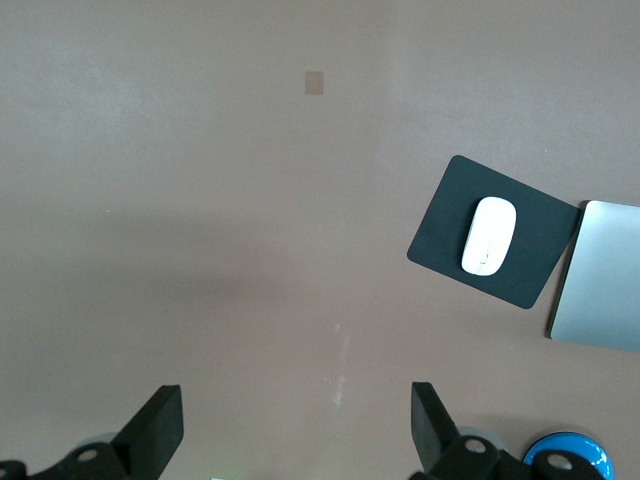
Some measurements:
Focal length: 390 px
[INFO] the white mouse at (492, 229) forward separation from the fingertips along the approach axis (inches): 15
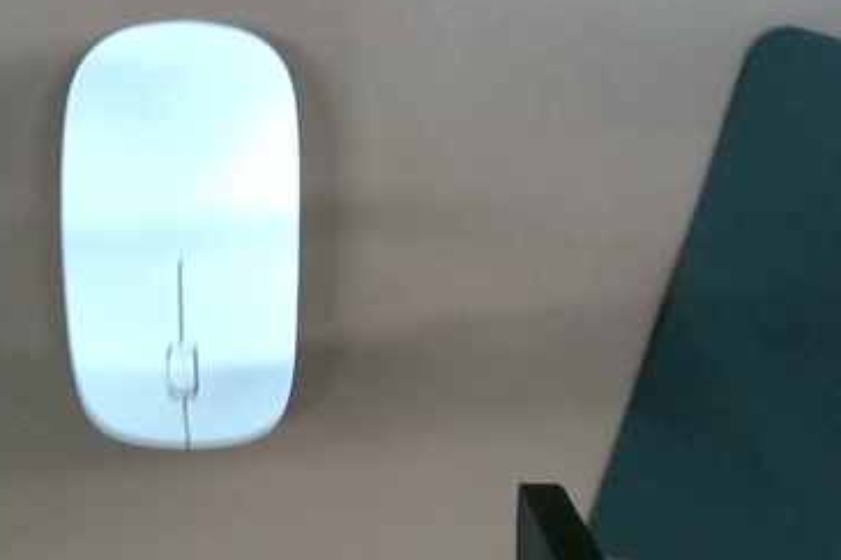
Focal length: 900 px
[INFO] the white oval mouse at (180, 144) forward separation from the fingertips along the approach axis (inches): 2
